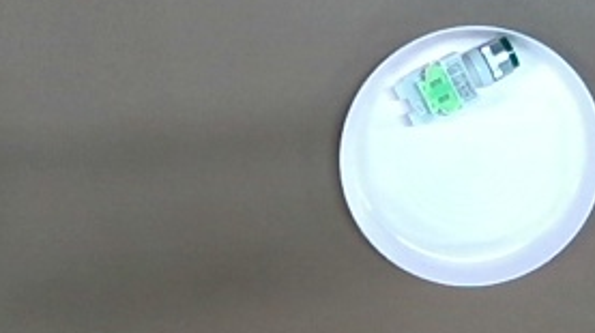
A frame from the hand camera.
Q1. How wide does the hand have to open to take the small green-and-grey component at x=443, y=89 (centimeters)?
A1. It measures about 3.6 centimeters.

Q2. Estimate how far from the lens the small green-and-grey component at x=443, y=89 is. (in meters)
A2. 0.558 meters or so.

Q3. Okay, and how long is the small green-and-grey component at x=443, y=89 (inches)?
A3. I'd put the small green-and-grey component at x=443, y=89 at 3.2 inches.

